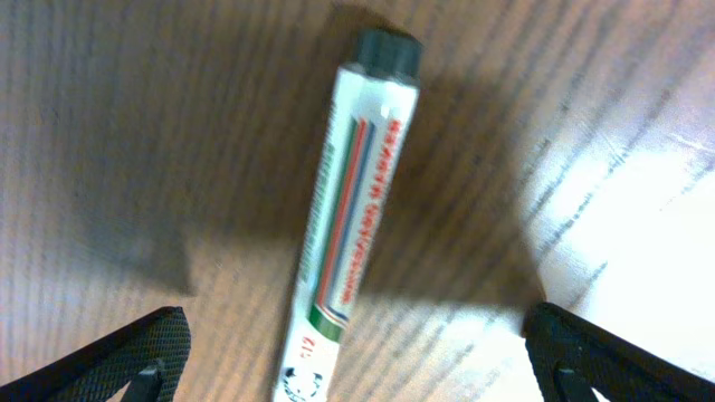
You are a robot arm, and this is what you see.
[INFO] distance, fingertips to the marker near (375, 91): 62 mm
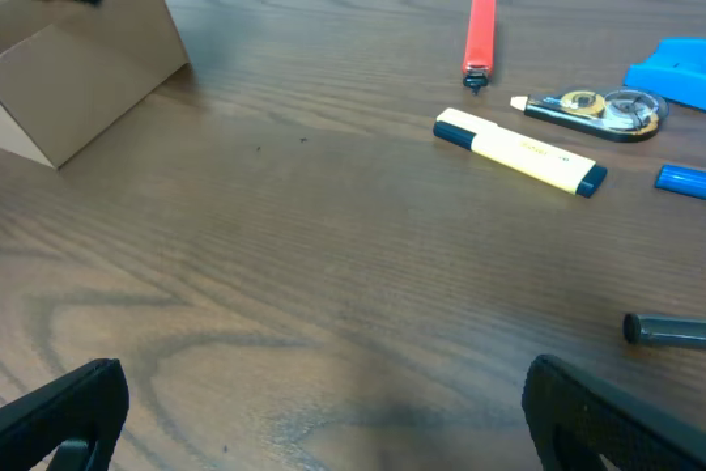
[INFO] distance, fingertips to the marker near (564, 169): 242 mm
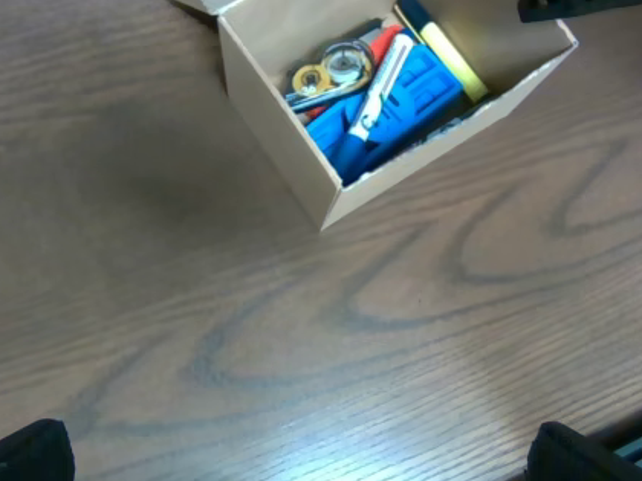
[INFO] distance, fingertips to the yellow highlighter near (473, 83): 391 mm
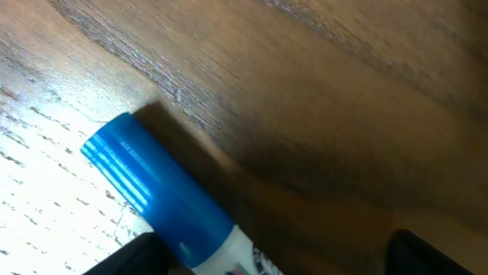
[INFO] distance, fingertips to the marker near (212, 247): 18 mm
